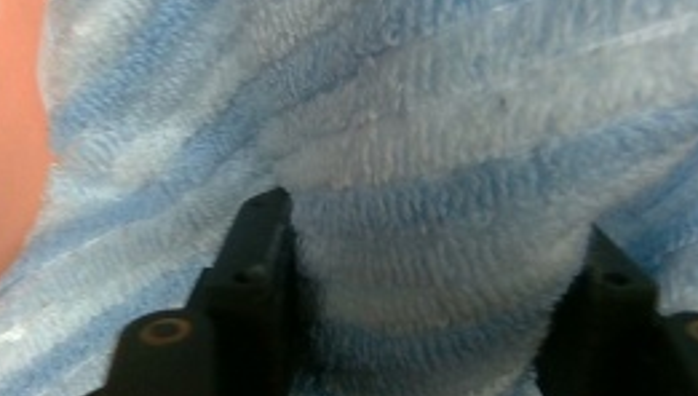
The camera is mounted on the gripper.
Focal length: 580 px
[INFO] the striped towel located at x=455, y=78 depth estimate (centimetres): 7.5
[INFO] the point at x=258, y=148 depth estimate (centimetres): 9.8
[INFO] the point at x=581, y=202 depth estimate (centimetres): 7.7
[INFO] the point at x=129, y=121 depth estimate (centimetres): 10.3
[INFO] the point at x=316, y=282 depth estimate (centimetres): 9.0
